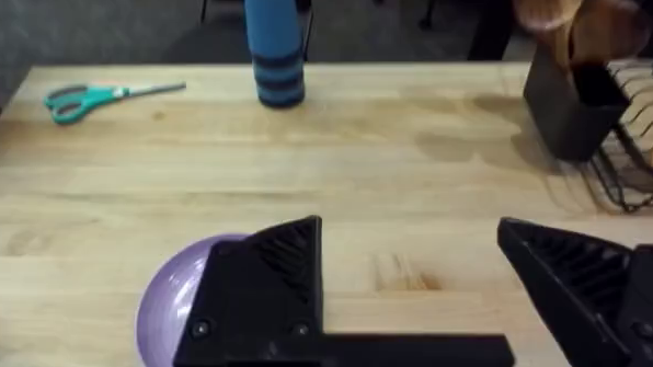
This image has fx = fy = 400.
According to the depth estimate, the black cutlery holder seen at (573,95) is 17.9 inches from the camera.
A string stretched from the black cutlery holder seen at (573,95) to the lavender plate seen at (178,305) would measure 19.5 inches.
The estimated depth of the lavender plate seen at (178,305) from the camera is 16.8 inches.
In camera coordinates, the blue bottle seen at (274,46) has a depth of 21.9 inches.
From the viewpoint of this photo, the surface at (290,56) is 22.6 inches away.
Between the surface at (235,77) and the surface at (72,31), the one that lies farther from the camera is the surface at (72,31).
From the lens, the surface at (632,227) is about 19.4 inches away.
